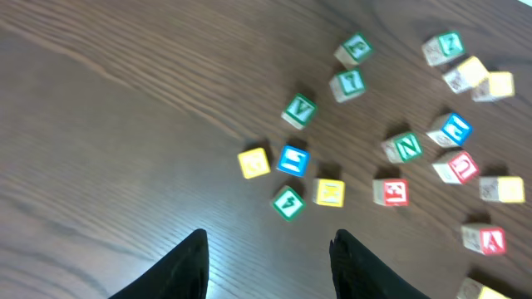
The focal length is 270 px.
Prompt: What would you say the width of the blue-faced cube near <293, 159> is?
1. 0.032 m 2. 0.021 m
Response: 1

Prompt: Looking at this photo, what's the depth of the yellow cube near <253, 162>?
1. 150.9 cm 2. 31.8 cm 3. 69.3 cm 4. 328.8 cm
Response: 2

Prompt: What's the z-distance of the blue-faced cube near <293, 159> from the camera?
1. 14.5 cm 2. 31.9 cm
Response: 2

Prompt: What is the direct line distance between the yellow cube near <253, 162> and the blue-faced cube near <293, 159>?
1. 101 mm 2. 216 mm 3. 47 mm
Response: 3

